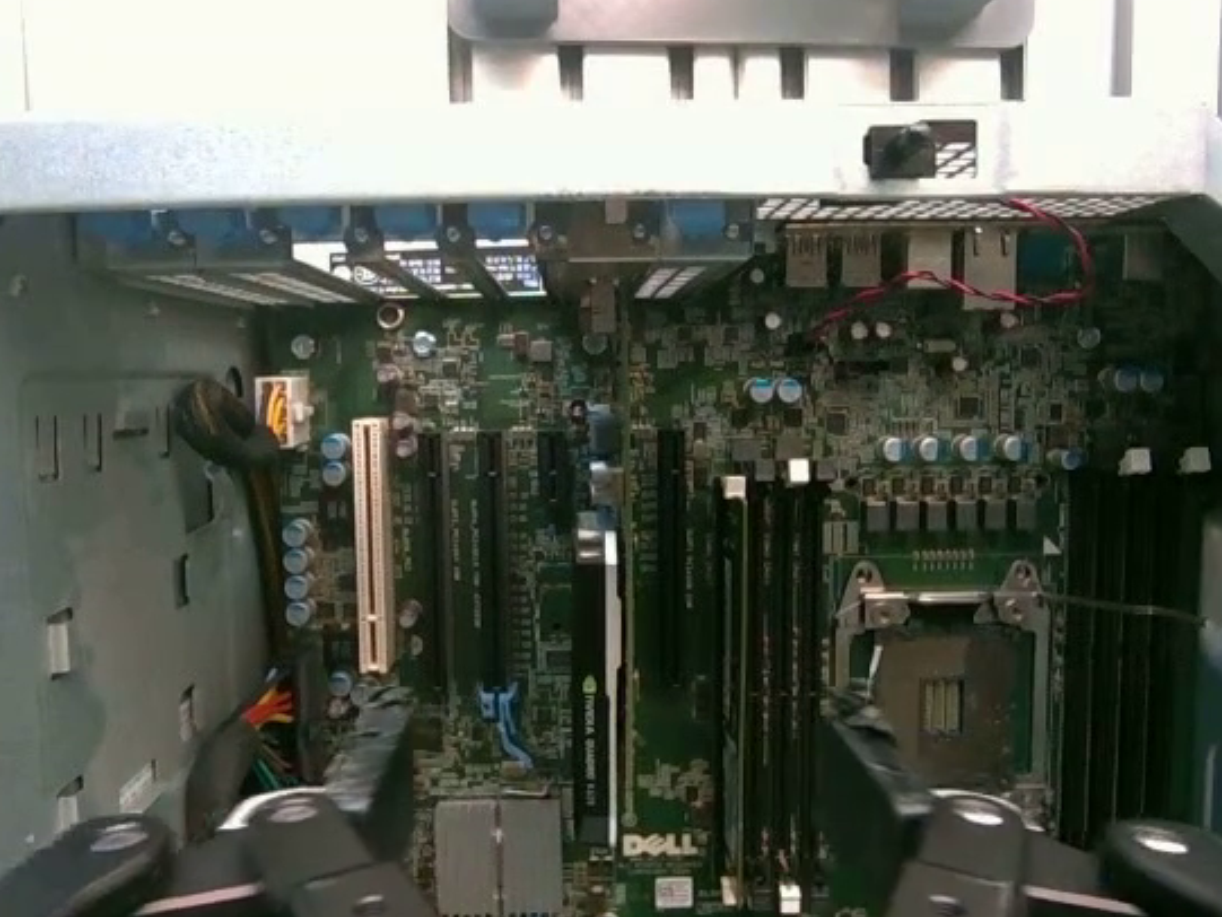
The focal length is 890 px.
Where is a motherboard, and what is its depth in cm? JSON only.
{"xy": [617, 522], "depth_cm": 24.7}
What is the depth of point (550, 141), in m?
0.154
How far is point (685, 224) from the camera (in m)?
0.189
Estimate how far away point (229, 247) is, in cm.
19.5
